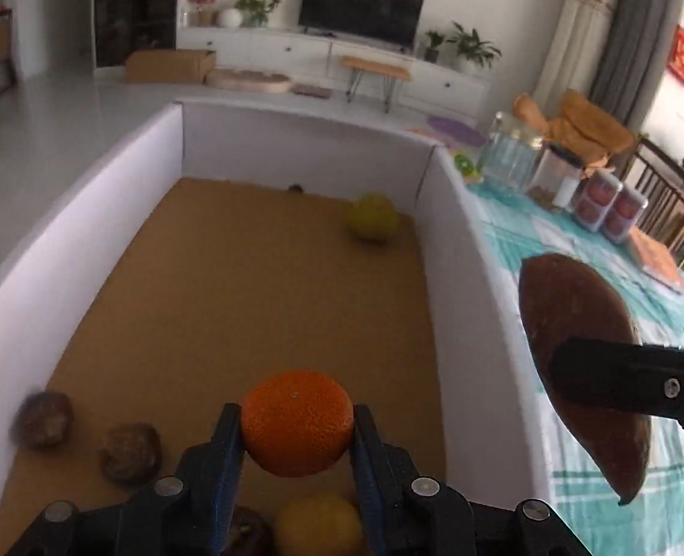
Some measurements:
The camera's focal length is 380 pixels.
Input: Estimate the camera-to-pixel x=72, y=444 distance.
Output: 17.3 cm
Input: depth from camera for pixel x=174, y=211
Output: 35.9 cm
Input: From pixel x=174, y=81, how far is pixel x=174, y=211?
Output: 247.3 cm
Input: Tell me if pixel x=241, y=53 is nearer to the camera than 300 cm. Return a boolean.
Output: True
